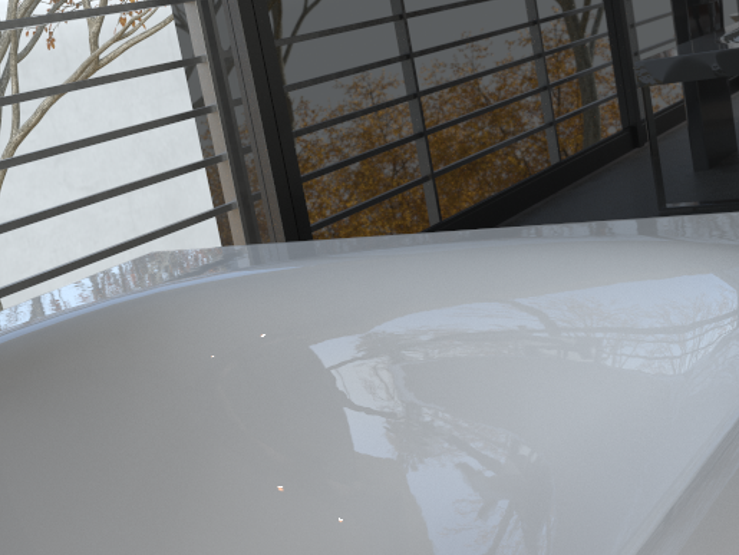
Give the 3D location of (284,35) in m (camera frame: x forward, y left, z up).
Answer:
(3.29, 0.22, 0.63)

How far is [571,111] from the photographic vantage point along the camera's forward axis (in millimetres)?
2932

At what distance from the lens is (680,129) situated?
281cm

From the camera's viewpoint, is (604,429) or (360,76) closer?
(604,429)

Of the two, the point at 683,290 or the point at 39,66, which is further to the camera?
the point at 39,66

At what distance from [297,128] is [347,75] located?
0.22m

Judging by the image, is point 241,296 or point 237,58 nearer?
point 241,296

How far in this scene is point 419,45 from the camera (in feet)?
10.1

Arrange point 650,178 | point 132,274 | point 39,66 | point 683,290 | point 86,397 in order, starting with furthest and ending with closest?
point 39,66 > point 650,178 > point 132,274 > point 86,397 > point 683,290

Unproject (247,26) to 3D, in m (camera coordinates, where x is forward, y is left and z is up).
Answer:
(3.29, 0.32, 0.65)

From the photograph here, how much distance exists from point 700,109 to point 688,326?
1.51 metres

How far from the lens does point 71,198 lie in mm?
4597

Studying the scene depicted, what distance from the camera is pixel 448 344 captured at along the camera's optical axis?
1.64 m

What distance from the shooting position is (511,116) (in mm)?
3016

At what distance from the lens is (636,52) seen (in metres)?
2.81

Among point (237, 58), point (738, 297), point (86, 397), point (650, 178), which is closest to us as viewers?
point (738, 297)

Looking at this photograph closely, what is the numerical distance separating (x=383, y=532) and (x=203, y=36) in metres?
5.84

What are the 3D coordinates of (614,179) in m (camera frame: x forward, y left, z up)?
(2.92, -0.57, 0.23)

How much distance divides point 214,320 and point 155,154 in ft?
10.4

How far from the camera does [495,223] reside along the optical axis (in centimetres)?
312

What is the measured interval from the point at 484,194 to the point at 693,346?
178 centimetres

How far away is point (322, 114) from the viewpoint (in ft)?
10.8

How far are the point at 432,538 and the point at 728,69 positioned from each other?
1512 millimetres
